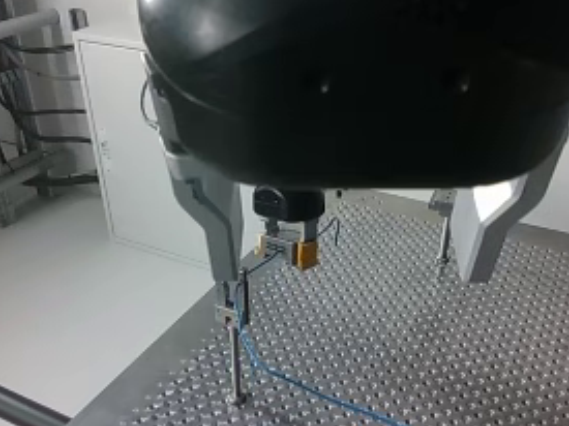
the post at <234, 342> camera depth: 0.62 meters
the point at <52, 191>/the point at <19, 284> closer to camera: The point at <19, 284>
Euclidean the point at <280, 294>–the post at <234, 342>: 0.20 meters
